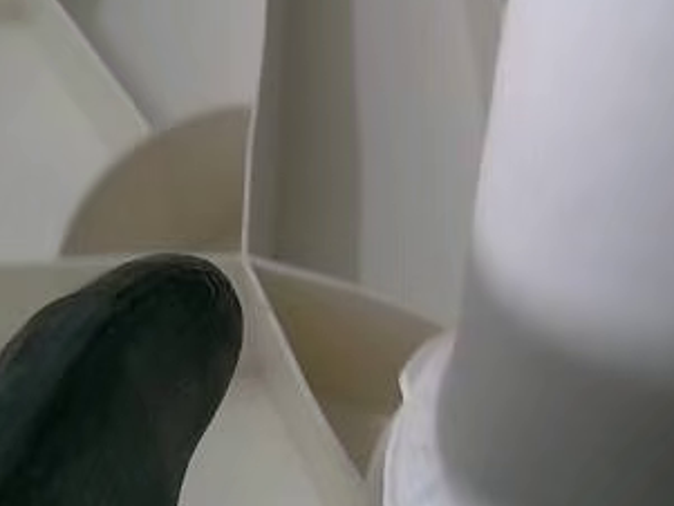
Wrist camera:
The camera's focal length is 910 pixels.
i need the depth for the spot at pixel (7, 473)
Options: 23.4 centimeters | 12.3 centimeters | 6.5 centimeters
6.5 centimeters
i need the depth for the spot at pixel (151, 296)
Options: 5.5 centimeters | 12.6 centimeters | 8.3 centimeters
8.3 centimeters
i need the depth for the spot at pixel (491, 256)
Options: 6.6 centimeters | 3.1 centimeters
6.6 centimeters
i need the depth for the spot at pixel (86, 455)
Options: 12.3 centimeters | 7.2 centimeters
7.2 centimeters
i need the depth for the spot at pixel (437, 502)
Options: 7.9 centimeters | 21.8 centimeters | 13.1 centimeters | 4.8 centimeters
7.9 centimeters
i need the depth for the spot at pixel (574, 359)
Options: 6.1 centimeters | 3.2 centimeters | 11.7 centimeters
6.1 centimeters
